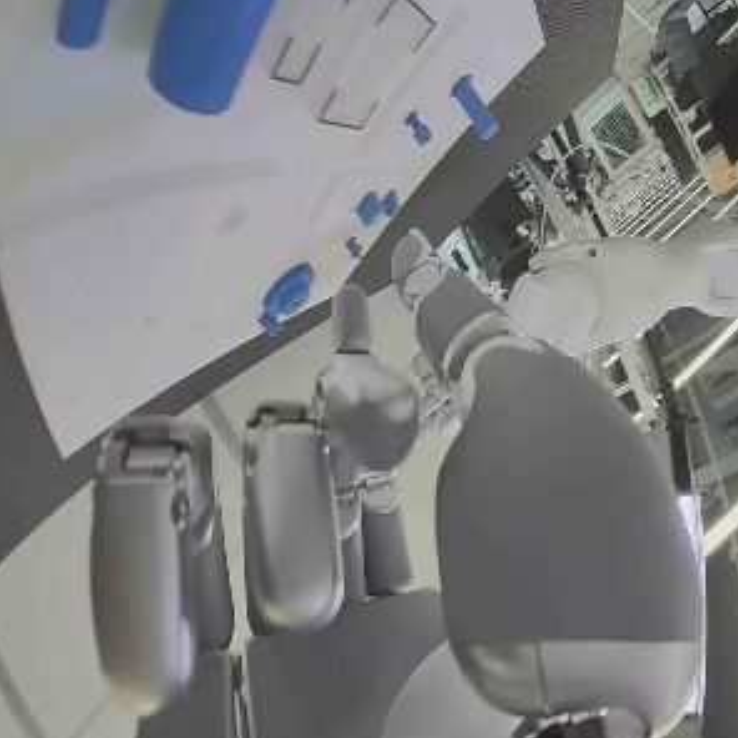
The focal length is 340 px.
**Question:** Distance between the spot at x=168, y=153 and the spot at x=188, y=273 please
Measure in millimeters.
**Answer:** 89

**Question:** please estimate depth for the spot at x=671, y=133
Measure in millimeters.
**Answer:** 1920

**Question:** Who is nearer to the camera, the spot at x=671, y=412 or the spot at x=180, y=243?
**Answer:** spot at x=180, y=243

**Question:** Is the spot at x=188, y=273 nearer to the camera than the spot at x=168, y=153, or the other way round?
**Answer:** spot at x=168, y=153

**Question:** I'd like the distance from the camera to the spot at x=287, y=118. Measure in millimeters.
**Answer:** 165

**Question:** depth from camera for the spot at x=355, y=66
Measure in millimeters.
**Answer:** 148

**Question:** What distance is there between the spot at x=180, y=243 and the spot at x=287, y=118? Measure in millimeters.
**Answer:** 84

